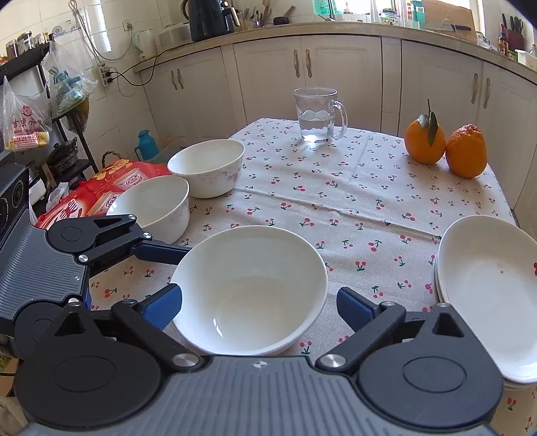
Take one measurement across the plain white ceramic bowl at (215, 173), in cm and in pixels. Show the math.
Actual span: about 8.0 cm
Edges: (180, 176), (241, 161)
Span in pixels = sqrt((241 - 180)^2 + (176 - 161)^2) = 63 px
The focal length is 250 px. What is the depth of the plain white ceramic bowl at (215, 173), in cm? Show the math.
Depth = focal length * actual span / span in pixels = 250 * 8.0 / 63 = 31.7 cm
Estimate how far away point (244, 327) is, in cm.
16.0
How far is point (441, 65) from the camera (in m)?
0.643
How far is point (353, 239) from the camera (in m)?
0.254
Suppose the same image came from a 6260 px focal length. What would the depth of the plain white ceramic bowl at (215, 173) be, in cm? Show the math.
Depth = focal length * actual span / span in pixels = 6260 * 8.0 / 63 = 794.9 cm
